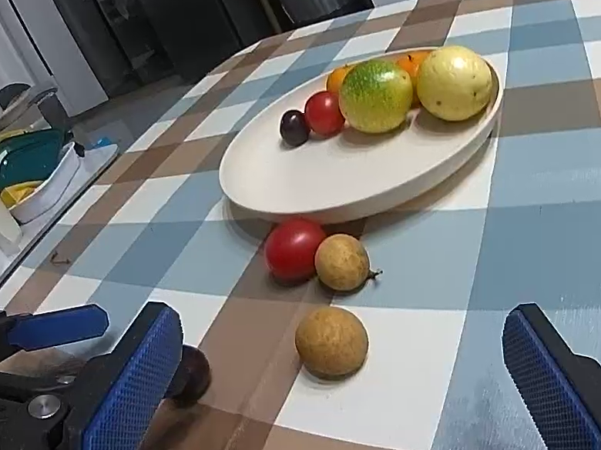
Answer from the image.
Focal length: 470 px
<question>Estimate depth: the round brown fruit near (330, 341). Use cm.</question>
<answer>~15.5cm</answer>
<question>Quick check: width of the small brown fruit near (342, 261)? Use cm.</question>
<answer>~2.3cm</answer>
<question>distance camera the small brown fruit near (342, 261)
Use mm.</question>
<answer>~191mm</answer>
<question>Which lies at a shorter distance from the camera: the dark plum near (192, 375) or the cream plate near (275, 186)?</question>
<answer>the dark plum</answer>
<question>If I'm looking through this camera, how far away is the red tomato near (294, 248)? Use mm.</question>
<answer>~207mm</answer>
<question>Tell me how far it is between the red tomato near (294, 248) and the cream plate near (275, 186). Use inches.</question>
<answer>~3.7in</answer>
